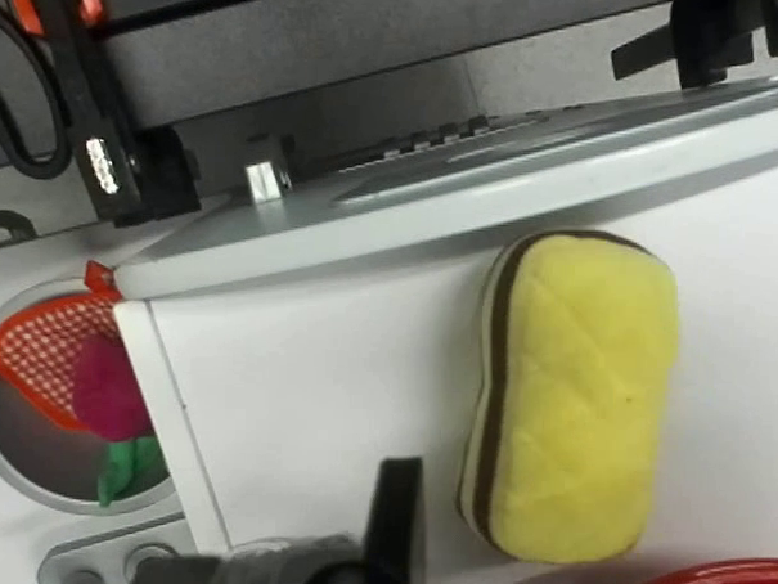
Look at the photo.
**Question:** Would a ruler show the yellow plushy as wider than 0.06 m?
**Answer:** Nope.

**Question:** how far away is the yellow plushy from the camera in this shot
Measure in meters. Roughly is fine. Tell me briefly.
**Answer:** The yellow plushy sits 0.23 m from the camera.

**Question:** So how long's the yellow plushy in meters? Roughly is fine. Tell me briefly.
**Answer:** Tip to tip, the yellow plushy measures about 0.09 m.

